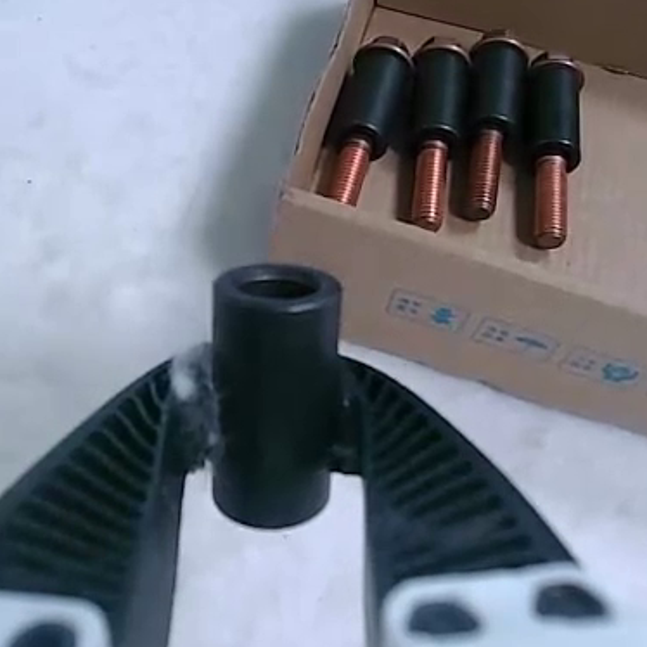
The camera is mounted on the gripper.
> Give me the width of the black sleeve at <274, 391>, please.
around 2.0 centimeters
> In this picture, how far from the camera is the black sleeve at <274, 391>?
around 11.6 centimeters
> Give an estimate of the overall length of the black sleeve at <274, 391>.
around 4.2 centimeters
